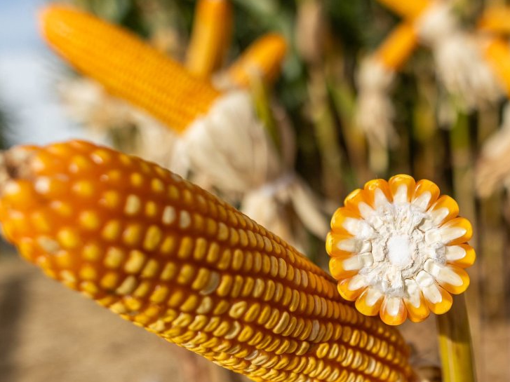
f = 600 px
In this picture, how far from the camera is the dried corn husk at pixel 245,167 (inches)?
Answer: Roughly 16.1 inches.
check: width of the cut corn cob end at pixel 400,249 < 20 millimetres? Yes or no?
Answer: No.
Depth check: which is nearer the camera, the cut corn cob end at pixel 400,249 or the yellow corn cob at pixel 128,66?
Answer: The cut corn cob end.
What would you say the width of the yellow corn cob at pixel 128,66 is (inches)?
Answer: Roughly 1.7 inches.
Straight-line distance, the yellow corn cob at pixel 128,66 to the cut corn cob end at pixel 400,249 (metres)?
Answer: Roughly 0.296 metres.
